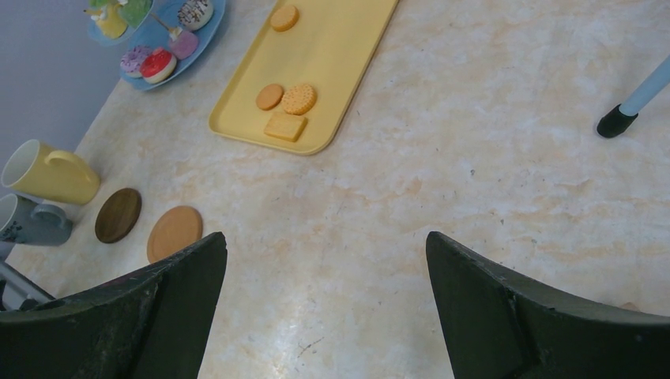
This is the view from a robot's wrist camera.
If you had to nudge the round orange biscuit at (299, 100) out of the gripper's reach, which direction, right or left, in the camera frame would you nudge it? left
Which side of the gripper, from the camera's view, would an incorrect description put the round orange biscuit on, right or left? right
